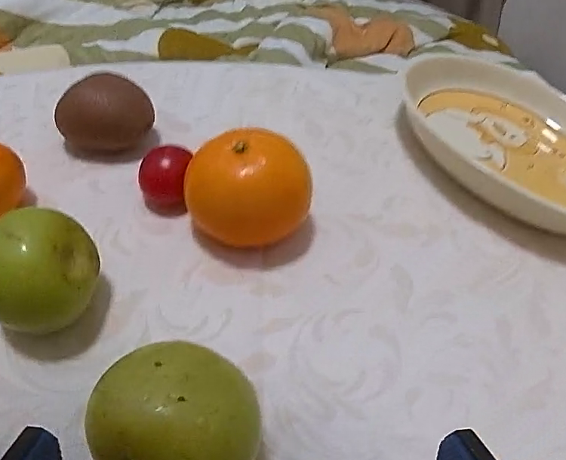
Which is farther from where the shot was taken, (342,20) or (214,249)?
(342,20)

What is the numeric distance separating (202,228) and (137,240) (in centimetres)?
3.6

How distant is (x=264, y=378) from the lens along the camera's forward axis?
0.574ft

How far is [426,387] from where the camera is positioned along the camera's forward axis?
179mm

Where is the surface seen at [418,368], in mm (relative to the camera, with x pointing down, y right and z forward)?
(57, 58, 185)

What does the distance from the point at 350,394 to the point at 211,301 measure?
7.2 centimetres

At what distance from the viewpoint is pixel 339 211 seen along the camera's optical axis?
0.817ft

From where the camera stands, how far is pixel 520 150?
31.6cm

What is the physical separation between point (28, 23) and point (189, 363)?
956 millimetres

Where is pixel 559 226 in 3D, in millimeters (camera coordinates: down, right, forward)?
(-8, 161, 237)

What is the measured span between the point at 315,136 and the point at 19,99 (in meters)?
0.233

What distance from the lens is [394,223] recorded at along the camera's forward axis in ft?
0.811

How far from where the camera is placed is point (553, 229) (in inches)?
9.56

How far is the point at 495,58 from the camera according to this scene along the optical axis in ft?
3.044

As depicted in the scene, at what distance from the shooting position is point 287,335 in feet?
0.624

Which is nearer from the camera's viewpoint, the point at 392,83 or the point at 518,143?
the point at 518,143

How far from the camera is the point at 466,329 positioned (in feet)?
0.663

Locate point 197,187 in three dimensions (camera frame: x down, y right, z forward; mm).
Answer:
(-19, -37, 201)

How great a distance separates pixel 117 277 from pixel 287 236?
0.280 feet

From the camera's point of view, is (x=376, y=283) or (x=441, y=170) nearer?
(x=376, y=283)

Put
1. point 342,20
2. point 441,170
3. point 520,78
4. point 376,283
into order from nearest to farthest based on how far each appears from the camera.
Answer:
point 376,283
point 441,170
point 520,78
point 342,20

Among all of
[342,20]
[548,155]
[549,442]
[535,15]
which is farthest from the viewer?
[535,15]

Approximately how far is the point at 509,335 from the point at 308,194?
0.119 metres
